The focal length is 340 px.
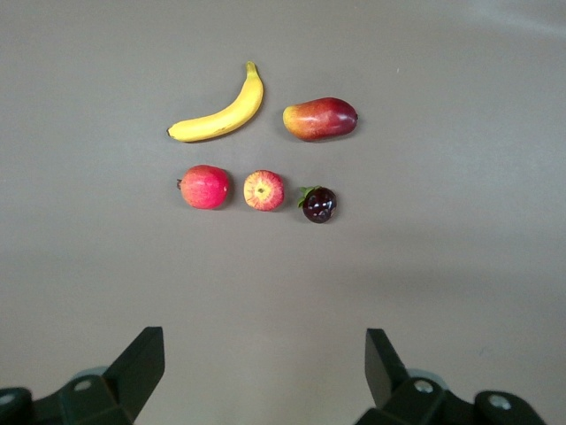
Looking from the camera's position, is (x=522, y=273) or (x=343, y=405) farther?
(x=343, y=405)

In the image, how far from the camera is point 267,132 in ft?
2.01

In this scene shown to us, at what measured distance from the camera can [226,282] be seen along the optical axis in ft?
2.11

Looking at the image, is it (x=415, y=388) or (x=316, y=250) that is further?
(x=316, y=250)

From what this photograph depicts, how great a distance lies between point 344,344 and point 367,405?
0.13 m

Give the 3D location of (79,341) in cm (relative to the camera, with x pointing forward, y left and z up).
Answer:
(67.2, 40.9, -24.7)

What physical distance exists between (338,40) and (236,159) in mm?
272

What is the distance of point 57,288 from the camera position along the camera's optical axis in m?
0.66

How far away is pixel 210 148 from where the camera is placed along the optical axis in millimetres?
620

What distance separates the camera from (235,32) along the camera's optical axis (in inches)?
23.48

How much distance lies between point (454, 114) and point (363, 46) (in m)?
0.20

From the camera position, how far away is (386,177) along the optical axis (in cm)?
60.7

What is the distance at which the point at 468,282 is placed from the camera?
61.6 centimetres

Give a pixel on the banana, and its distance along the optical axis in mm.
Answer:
(222, 114), 580 mm

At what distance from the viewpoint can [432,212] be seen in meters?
0.61

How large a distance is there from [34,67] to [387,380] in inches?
30.64

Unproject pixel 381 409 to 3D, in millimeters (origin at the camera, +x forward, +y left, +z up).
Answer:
(88, -25, -50)

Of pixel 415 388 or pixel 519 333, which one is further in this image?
pixel 519 333
